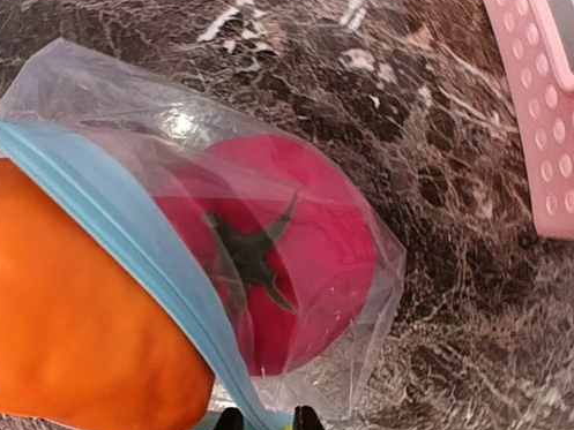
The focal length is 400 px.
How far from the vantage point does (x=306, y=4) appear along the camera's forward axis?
0.182 m

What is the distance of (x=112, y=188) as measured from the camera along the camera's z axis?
0.062 m

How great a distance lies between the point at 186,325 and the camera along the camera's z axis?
0.064m

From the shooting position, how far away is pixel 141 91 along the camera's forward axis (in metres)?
0.181

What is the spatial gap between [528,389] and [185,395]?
0.182 meters

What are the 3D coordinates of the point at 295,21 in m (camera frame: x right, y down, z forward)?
(0.005, -0.097, 0.182)

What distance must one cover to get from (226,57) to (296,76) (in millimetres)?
36

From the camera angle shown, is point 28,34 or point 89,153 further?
point 28,34

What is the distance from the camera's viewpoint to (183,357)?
0.218ft

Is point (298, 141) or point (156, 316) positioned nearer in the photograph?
point (156, 316)

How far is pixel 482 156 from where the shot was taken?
174 millimetres

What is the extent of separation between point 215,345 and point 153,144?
4.99 inches

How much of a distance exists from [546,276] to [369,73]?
0.134m

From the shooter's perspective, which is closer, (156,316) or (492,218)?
(156,316)

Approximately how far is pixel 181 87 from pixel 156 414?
155mm

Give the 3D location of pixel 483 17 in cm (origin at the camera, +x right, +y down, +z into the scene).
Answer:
(10.7, -10.6, 17.8)

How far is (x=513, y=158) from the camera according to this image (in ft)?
0.567

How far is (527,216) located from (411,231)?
0.063m

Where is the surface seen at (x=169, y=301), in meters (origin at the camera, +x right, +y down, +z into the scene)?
(-0.019, 0.014, 0.062)

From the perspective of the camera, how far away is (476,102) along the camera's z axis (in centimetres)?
17.5

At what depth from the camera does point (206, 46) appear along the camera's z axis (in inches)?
7.19
